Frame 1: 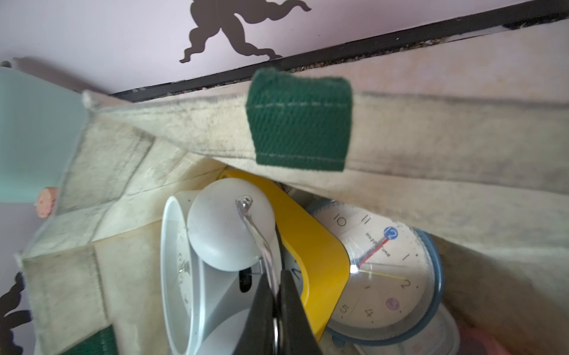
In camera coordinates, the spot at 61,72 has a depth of 434 mm.
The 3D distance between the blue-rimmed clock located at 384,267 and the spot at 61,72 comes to 683 mm.
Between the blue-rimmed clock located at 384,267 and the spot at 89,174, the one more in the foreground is the spot at 89,174.
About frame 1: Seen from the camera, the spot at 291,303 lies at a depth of 72 mm.
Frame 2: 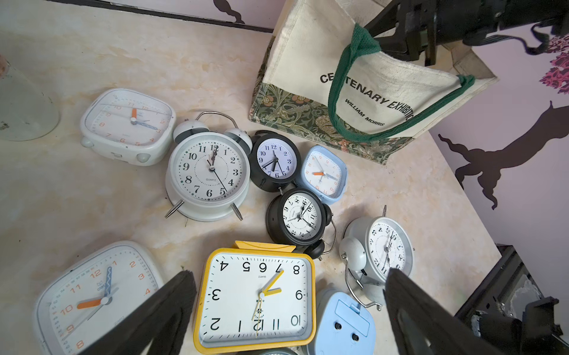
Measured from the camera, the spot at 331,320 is 264 mm away.
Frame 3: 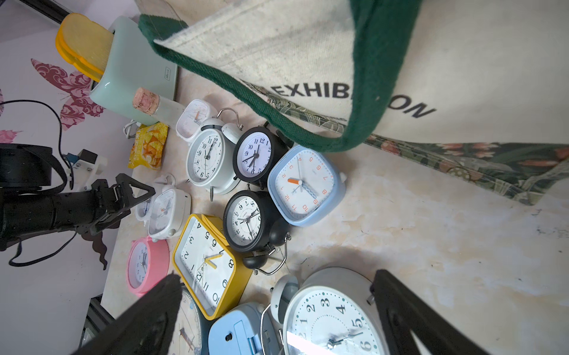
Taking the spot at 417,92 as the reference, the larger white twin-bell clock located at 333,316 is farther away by 96 mm.
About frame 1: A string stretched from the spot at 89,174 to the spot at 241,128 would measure 80 mm.
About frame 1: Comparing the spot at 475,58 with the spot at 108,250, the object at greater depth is the spot at 475,58.
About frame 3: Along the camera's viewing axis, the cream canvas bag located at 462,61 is 83 mm out.
